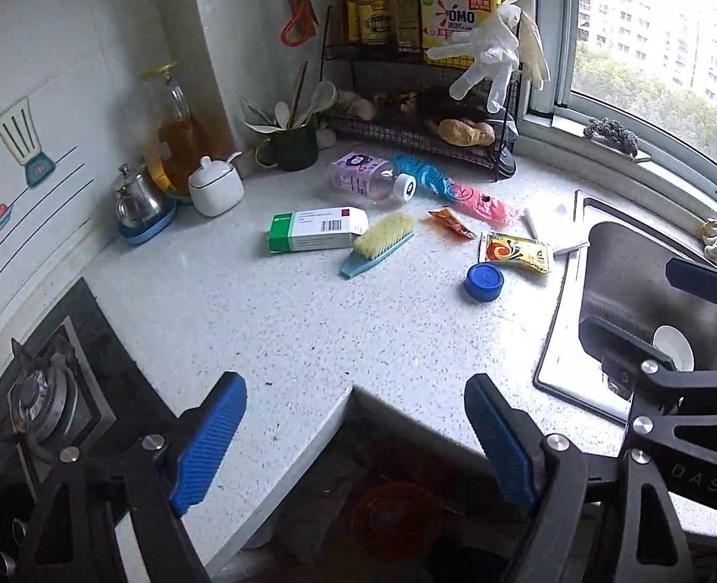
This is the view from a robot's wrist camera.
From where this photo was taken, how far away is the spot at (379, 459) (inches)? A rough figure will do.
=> 26 inches
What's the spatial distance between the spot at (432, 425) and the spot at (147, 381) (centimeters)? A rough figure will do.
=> 31 centimeters
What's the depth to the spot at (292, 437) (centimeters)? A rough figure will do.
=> 27 centimeters
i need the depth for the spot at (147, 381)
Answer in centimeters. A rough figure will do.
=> 30 centimeters
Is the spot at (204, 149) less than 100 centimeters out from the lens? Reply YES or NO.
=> YES
